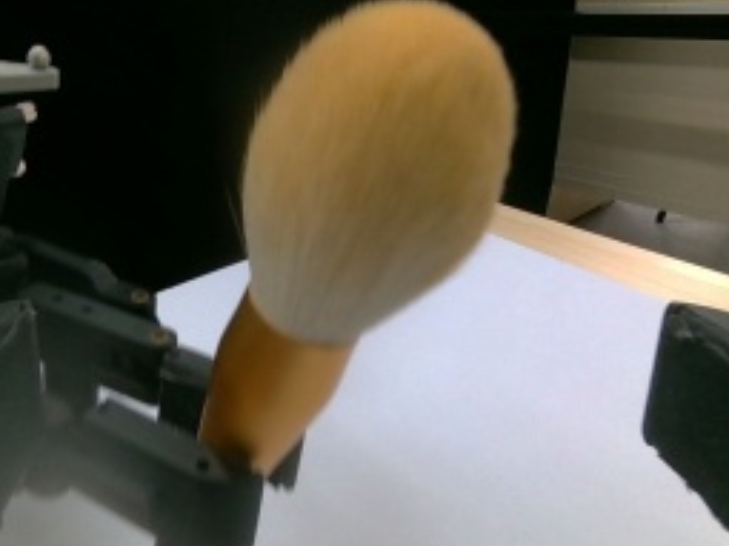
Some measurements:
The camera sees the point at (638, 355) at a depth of thirty-nine centimetres.
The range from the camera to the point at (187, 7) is one hundred eleven centimetres.
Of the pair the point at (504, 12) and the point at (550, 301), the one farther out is the point at (504, 12).
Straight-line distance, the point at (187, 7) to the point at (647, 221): one hundred fifty-seven centimetres.
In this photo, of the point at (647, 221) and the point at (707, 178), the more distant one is the point at (647, 221).
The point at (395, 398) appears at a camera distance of thirty-six centimetres.
